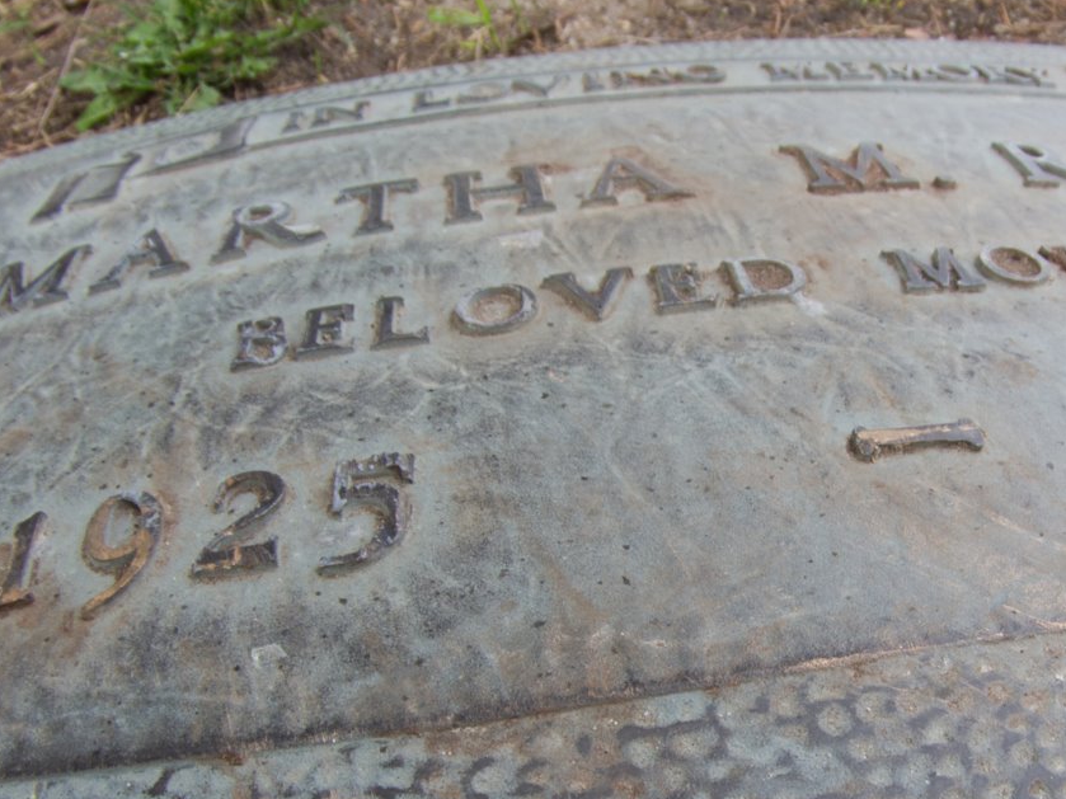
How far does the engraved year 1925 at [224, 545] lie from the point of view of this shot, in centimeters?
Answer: approximately 37.6 cm
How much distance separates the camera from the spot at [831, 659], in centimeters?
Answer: approximately 35.8 cm
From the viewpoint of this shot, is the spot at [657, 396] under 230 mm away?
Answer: no
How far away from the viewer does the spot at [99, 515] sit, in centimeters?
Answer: approximately 39.1 cm
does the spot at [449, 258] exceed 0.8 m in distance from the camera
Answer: no
